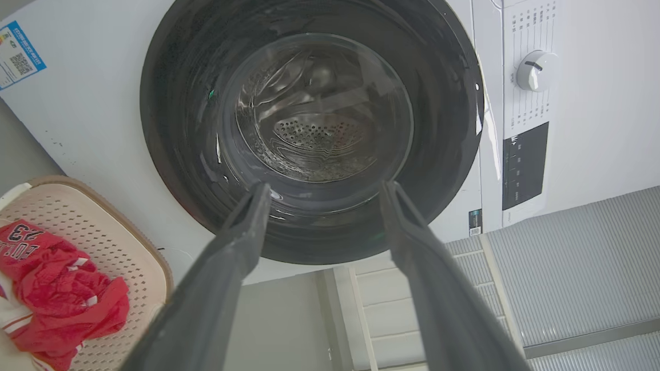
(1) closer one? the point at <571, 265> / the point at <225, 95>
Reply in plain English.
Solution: The nearer one is the point at <225, 95>.
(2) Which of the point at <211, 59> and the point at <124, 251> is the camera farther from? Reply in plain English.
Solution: The point at <124, 251>, by depth.
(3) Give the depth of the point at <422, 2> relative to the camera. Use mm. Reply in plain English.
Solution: Roughly 322mm from the viewpoint.
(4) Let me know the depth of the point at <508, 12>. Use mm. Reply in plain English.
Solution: Somewhere near 362mm.
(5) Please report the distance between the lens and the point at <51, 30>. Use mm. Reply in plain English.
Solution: Close to 359mm.
